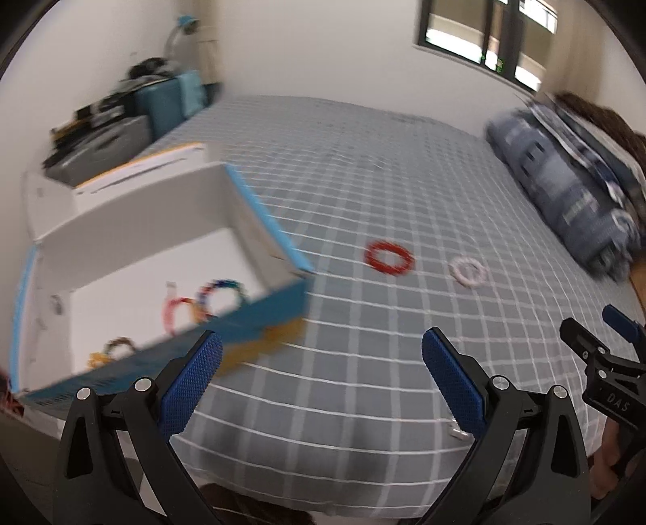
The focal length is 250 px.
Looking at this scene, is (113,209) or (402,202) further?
(402,202)

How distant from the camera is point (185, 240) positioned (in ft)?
1.168

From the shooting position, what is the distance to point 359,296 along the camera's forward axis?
0.328 metres

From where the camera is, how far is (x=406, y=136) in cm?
87.1

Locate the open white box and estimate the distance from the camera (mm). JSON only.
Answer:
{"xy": [133, 225], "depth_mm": 282}

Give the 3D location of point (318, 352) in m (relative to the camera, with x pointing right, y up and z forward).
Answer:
(-0.003, -0.099, 0.274)

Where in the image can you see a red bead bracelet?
(389,257)

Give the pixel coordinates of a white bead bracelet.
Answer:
[467,272]

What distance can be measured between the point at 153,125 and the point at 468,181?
1.233 metres

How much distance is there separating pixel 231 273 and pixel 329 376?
190 mm

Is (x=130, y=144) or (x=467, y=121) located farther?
(x=467, y=121)

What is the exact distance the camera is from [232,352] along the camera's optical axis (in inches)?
8.62

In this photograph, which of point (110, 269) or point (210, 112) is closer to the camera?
point (110, 269)

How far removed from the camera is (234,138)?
2.433 feet

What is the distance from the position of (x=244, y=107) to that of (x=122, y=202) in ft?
3.126

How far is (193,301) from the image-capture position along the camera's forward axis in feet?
0.954

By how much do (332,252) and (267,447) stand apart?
0.284 meters

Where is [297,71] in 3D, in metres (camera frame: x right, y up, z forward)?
(-0.116, 0.949, 0.942)

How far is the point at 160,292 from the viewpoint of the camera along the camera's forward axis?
0.293m

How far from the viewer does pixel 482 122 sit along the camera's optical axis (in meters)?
0.922
